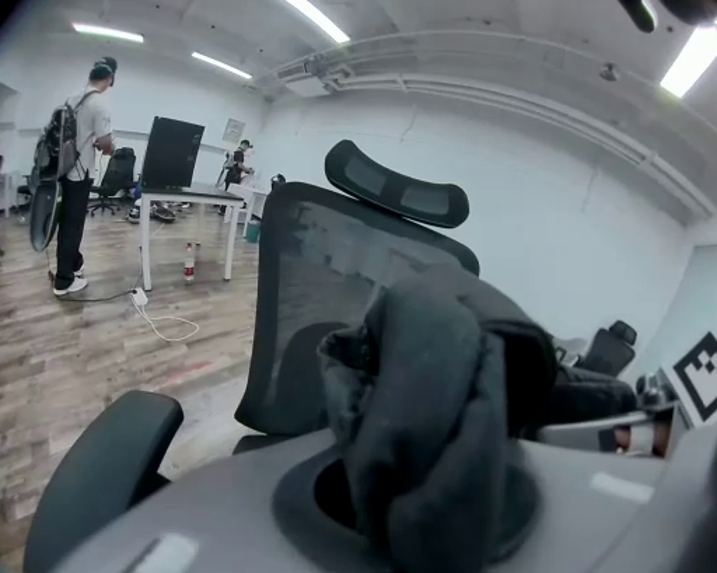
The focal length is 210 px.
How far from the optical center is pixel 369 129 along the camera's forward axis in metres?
3.092

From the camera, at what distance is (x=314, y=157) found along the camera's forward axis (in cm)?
375.1

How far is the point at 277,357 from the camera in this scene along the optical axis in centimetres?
40.5

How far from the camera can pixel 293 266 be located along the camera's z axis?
0.433m

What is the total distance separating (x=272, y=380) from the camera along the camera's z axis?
0.401 meters

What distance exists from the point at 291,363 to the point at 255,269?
2.276 meters

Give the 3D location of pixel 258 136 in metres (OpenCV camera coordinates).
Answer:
(-2.685, -3.907, 4.881)

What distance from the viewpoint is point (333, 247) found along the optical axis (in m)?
0.460

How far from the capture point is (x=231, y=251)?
1878mm

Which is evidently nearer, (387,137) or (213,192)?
(213,192)

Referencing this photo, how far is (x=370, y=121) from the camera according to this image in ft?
10.069

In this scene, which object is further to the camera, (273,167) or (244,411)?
(273,167)

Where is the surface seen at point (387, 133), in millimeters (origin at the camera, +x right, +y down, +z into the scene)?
(363, -2359, 2918)

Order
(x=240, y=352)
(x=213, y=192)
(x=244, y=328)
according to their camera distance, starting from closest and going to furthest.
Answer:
(x=240, y=352) < (x=244, y=328) < (x=213, y=192)

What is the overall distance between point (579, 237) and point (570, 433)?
279.6 cm

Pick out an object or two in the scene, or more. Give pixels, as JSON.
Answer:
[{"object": "backpack", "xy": [59, 137]}, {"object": "white desk", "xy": [188, 196]}, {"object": "bag", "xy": [425, 405]}]

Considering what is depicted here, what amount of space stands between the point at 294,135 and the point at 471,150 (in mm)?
3589

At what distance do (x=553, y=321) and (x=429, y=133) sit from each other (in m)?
2.951
